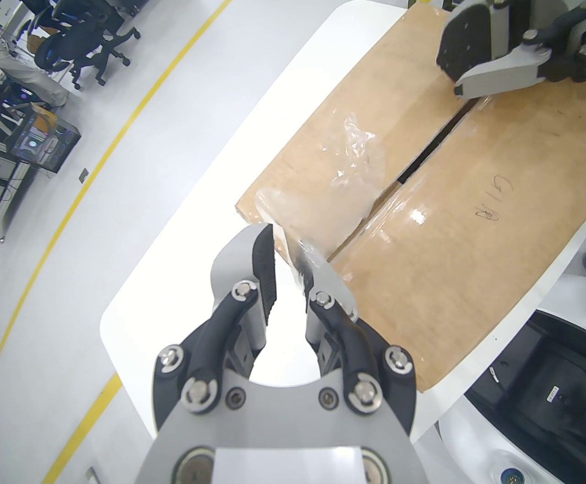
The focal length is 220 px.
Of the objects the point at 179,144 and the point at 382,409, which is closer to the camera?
the point at 382,409

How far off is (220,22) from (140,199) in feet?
5.054

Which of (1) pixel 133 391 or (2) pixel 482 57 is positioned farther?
(1) pixel 133 391

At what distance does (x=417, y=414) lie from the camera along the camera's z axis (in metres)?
0.281

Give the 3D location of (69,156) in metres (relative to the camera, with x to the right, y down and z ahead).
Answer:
(-2.053, -0.831, 1.942)

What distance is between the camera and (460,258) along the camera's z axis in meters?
0.160

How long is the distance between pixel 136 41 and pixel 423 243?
3.213 metres

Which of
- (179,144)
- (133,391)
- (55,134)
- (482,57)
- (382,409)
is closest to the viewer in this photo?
(382,409)

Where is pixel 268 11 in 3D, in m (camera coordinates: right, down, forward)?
(-0.121, -1.684, 1.477)

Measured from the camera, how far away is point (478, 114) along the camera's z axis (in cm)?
17.3

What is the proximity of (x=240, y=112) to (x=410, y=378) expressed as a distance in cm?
156.6

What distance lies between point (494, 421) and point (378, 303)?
0.590 meters

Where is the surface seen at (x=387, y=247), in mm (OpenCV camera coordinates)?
(83, 3, 177)

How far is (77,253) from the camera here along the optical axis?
1.581 m

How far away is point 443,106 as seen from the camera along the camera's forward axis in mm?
185

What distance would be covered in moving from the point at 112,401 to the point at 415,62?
1.873 metres

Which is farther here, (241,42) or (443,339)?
(241,42)

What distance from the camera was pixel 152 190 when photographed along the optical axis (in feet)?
4.726

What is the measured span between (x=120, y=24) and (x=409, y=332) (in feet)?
12.570

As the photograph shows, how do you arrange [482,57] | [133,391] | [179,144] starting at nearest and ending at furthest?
[482,57], [133,391], [179,144]

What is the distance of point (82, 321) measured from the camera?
4.637 feet

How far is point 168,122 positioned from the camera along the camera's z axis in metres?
1.544

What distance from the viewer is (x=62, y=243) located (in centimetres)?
167.5
